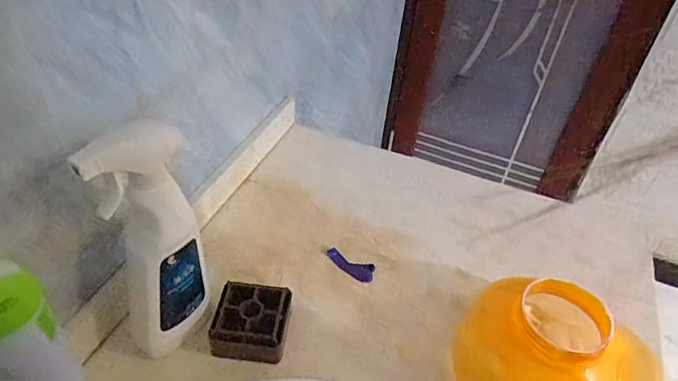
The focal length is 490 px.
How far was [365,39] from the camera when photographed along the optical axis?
138.6cm

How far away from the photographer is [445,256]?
702 millimetres

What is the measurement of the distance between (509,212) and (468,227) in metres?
0.07

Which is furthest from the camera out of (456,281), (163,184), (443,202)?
(443,202)

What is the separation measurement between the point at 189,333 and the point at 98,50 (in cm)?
30.4

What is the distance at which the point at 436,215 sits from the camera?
2.429 ft

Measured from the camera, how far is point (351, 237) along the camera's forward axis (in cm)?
69.2

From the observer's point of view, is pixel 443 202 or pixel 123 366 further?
pixel 443 202

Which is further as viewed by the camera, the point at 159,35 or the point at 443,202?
the point at 443,202

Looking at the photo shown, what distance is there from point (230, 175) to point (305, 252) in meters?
0.17

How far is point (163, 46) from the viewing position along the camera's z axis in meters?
0.51

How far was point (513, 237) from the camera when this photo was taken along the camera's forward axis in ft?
2.37

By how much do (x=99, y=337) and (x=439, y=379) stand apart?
371mm

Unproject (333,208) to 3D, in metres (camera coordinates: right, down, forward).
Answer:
(-0.008, 0.027, 0.749)

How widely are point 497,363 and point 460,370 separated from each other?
0.131ft

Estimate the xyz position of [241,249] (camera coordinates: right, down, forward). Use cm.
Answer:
(-13.2, 8.0, 66.6)

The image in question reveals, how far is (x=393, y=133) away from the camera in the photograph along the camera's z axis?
6.163 feet

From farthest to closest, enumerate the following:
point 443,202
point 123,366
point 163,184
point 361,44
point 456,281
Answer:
1. point 361,44
2. point 443,202
3. point 456,281
4. point 123,366
5. point 163,184

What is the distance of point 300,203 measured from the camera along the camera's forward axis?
757 mm

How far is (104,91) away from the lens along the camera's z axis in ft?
1.48

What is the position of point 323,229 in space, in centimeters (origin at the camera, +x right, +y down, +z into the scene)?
(-2.2, 5.6, 70.4)

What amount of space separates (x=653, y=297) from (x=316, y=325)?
453 mm

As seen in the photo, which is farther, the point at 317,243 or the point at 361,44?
the point at 361,44
